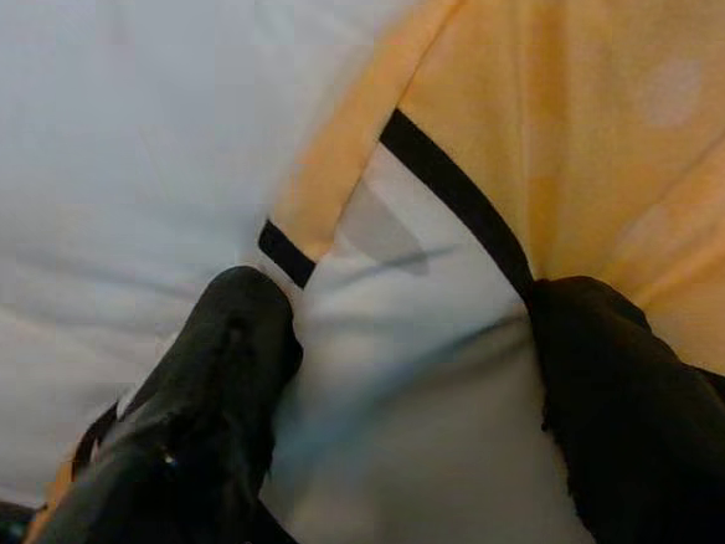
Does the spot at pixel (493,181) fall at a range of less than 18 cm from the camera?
yes
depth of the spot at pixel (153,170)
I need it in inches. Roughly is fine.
It's about 4 in away.
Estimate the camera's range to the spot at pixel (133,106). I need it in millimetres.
98 mm or so.
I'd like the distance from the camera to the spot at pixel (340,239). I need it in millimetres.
The spot at pixel (340,239) sits about 89 mm away.
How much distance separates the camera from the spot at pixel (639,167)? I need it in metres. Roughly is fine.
0.09 m, roughly.
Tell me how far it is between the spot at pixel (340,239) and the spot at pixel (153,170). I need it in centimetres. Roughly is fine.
Best guess: 4 cm.
